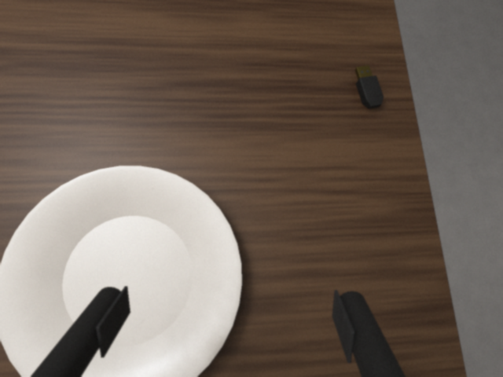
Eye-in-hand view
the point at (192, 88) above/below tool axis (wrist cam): 9 cm up
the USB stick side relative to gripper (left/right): right
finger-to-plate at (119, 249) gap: 13 cm
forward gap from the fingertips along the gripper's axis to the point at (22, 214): 10 cm
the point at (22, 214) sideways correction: 16 cm to the left
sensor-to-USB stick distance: 27 cm
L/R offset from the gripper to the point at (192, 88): 4 cm to the left
